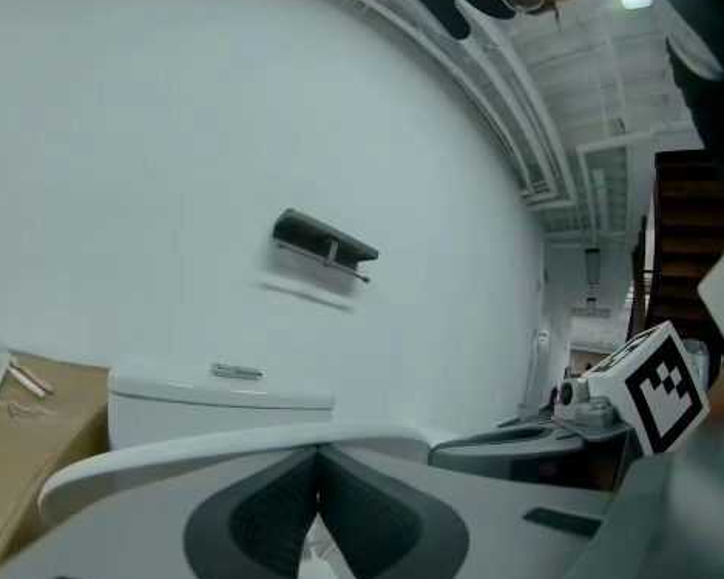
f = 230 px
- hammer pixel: not in this picture
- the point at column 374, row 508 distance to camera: 5.7 centimeters
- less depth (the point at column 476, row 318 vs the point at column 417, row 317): the point at column 417, row 317
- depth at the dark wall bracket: 62.4 centimeters
